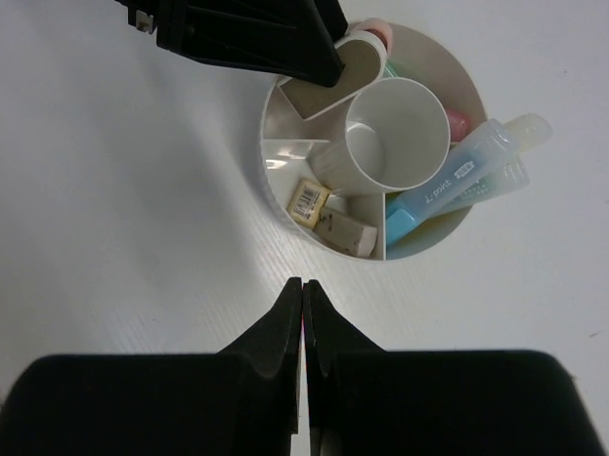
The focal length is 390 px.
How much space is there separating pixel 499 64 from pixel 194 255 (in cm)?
31.9

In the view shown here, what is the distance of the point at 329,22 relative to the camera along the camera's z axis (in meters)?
0.208

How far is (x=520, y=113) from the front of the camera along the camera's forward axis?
354 millimetres

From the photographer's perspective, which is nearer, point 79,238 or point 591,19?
point 79,238

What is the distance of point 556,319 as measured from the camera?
36.7 centimetres

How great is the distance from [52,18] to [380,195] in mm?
273

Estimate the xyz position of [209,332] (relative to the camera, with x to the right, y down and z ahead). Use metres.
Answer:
(-0.076, 0.084, 0.309)

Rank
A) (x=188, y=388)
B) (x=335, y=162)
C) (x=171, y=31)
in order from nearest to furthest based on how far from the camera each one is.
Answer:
(x=188, y=388) → (x=171, y=31) → (x=335, y=162)

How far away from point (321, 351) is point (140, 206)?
10.14 inches

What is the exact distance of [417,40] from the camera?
24.2cm

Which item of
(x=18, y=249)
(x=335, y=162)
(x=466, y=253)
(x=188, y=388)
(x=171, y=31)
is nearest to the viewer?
(x=188, y=388)

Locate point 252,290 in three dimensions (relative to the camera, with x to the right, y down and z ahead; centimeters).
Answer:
(-4.2, 5.1, 31.4)

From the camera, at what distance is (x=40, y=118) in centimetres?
28.4

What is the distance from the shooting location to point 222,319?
310 millimetres

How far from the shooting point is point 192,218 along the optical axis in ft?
0.999

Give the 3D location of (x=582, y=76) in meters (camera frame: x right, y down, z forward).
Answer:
(0.267, -0.146, 0.365)

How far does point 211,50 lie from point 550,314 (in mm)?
378

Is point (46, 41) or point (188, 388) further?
point (46, 41)

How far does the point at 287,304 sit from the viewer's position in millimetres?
114

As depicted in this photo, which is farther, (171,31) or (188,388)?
(171,31)

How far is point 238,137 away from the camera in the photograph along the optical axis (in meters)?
0.309

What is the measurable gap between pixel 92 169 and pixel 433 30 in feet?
1.006

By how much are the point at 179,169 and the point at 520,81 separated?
316 millimetres
